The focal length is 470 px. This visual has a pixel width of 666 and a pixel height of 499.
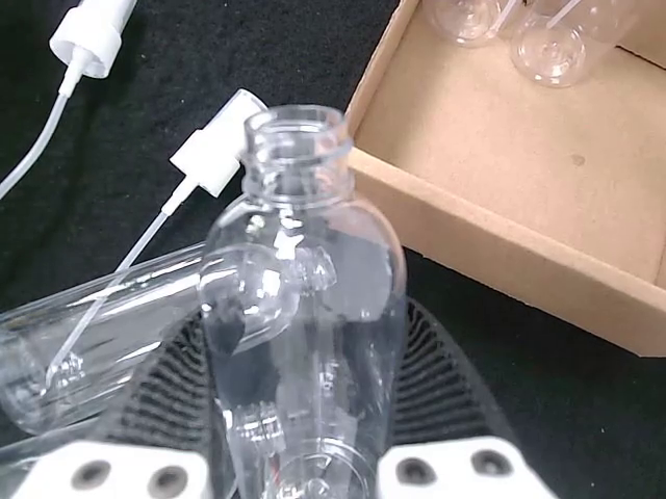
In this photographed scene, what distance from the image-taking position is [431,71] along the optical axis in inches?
8.63

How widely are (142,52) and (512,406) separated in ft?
0.699

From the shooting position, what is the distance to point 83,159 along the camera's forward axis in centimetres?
19.2

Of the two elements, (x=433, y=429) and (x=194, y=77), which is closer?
(x=433, y=429)

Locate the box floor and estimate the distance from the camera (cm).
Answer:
(542, 166), 21.2 cm

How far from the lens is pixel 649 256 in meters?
0.207

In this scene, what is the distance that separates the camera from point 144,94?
20.0 cm

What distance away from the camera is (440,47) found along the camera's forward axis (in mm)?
223

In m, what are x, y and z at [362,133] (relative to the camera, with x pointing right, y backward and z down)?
(0.016, -0.208, -0.049)

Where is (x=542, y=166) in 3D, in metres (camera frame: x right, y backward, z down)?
(0.097, -0.212, -0.035)

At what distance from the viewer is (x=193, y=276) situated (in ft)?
0.605

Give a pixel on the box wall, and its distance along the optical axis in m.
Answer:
(498, 260), 0.160 m

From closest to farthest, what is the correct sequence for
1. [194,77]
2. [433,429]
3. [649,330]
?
[433,429] → [649,330] → [194,77]

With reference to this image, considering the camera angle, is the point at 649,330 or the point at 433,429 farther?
the point at 649,330

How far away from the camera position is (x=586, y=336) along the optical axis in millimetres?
197

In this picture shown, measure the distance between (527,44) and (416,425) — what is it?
20.3cm

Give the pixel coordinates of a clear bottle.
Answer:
(302, 260)

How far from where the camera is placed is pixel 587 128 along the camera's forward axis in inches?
8.64

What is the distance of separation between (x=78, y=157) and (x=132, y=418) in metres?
0.141

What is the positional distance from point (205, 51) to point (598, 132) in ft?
0.598
